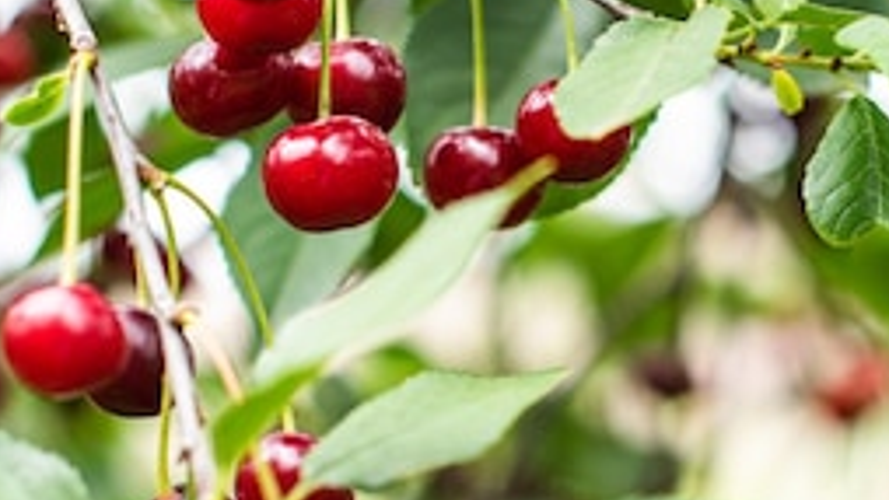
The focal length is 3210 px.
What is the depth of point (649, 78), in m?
0.467
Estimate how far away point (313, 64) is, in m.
0.536
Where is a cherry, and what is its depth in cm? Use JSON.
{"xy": [330, 173], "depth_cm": 50.4}
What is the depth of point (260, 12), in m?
0.516
